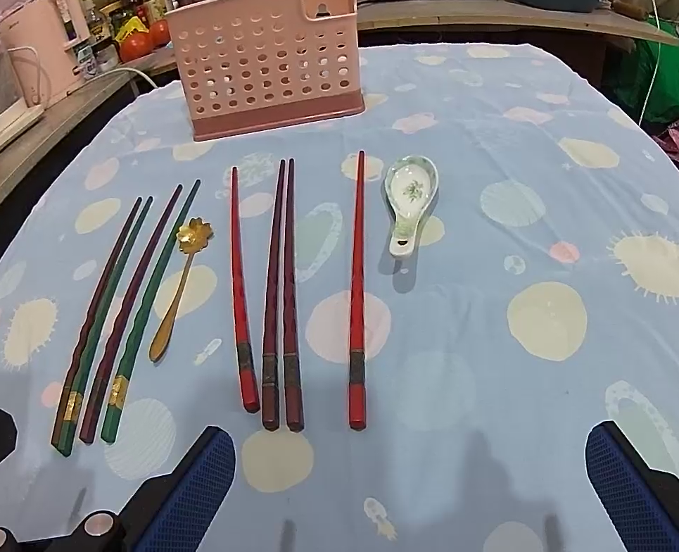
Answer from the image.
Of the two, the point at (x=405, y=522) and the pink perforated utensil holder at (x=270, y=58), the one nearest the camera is the point at (x=405, y=522).
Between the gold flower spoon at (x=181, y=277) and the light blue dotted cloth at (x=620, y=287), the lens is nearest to the light blue dotted cloth.
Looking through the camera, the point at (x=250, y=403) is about eight inches away.
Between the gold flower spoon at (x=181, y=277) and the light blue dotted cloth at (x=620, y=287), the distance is eleven inches.
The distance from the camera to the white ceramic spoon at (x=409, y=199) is twelve inches.
